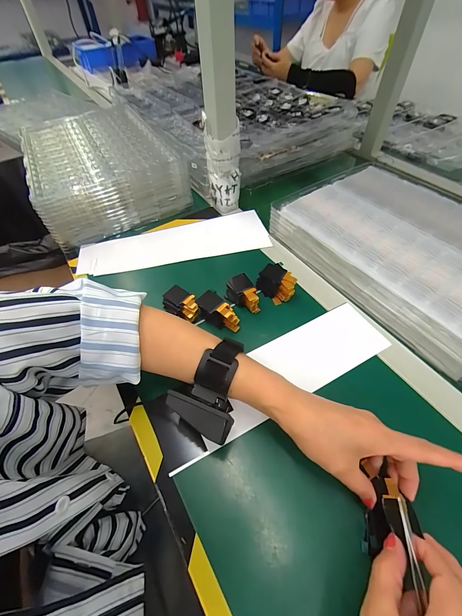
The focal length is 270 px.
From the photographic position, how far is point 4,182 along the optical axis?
3.496ft

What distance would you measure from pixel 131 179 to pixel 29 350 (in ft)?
1.262

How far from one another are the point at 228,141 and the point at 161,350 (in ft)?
1.242

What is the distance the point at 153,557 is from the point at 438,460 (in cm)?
37.5

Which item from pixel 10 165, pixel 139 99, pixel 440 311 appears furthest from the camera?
pixel 10 165

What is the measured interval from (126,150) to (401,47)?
0.586 metres

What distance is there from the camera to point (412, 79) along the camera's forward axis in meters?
1.059

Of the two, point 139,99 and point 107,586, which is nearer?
point 107,586

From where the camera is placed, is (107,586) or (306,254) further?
(306,254)

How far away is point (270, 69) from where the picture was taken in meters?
1.054

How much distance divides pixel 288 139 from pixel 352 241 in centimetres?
34.5

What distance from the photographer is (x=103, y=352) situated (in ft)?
0.810

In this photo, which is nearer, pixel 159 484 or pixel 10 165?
pixel 159 484

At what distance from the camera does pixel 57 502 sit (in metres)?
0.224

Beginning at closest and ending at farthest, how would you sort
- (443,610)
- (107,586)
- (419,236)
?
(443,610) < (107,586) < (419,236)

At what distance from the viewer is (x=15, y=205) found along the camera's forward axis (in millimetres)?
1065

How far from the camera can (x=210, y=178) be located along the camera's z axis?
510 mm

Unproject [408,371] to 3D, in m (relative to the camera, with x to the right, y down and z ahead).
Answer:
(0.224, 0.080, 0.341)

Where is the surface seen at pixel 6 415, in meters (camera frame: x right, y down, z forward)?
(-0.168, 0.081, 0.203)

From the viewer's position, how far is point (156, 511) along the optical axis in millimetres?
400

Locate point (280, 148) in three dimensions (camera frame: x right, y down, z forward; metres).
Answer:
(0.109, -0.353, 0.602)

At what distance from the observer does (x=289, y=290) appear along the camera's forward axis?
0.388 m

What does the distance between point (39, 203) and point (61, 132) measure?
0.324 m
